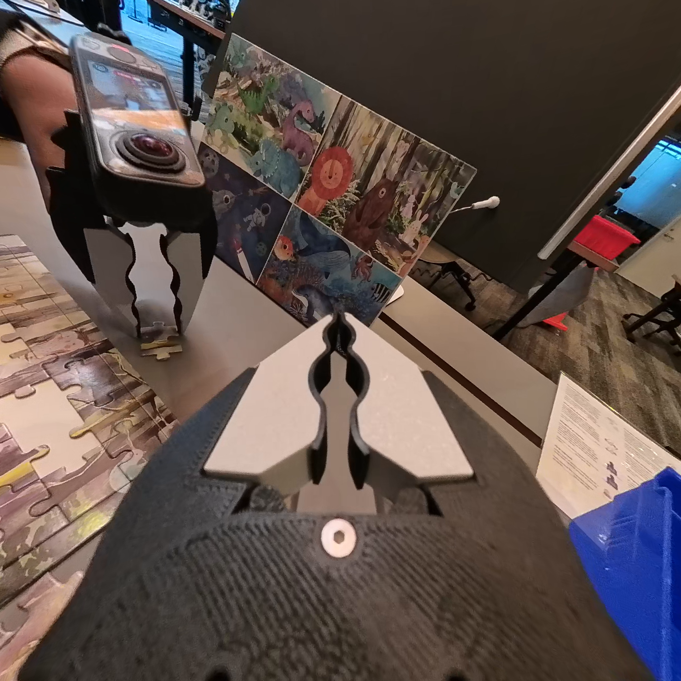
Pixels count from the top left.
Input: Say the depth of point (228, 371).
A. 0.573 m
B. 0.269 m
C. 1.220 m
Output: B.
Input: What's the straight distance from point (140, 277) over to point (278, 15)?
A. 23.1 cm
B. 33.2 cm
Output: B.
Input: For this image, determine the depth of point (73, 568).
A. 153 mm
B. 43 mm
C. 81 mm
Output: A.
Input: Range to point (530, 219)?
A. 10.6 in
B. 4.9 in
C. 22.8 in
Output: A.
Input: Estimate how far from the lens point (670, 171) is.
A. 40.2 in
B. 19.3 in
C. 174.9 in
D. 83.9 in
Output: C.
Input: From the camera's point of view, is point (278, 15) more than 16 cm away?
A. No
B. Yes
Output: B.
